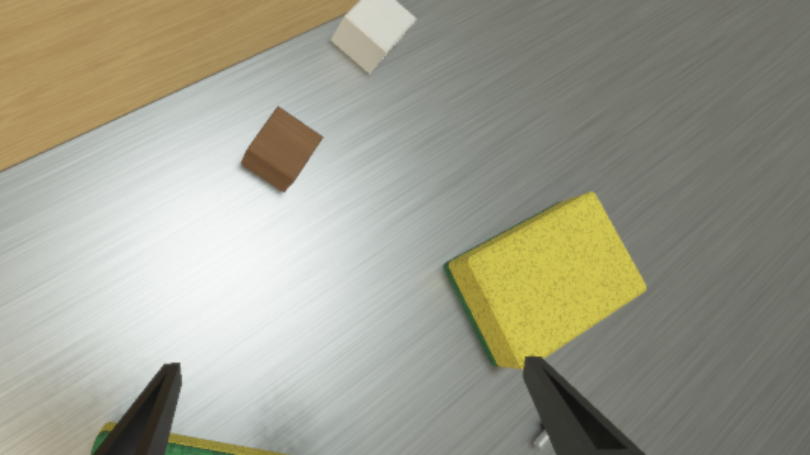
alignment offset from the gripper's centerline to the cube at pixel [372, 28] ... Right by 3 centimetres; up by 4 centimetres
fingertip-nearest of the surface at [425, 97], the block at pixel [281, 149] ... The block at pixel [281, 149]
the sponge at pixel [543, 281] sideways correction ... Right by 12 centimetres
